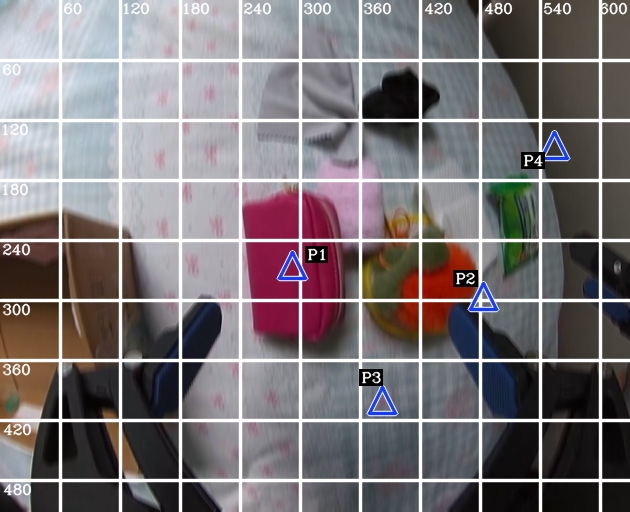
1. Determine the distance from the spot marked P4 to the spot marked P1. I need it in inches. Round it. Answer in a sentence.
The distance from the spot marked P4 to the spot marked P1 is 22 inches.
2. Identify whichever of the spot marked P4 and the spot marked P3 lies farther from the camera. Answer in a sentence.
Between the spot marked P4 and the spot marked P3, the one lying at greater depth is the spot marked P4.
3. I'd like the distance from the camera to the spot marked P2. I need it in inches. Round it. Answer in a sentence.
Looking through the camera, the spot marked P2 is about 11 inches away.
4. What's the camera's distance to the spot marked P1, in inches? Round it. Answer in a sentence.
From the viewpoint of this photo, the spot marked P1 is 7 inches away.
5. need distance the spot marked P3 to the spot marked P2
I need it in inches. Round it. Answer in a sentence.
As the crow flies, the spot marked P3 to the spot marked P2 is 6 inches.
